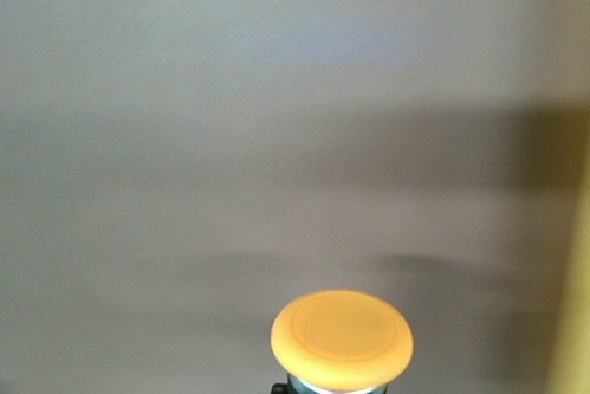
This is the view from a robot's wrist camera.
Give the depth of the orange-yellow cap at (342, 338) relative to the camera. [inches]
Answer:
5.0 inches.
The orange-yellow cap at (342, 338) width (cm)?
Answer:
3.9 centimeters.
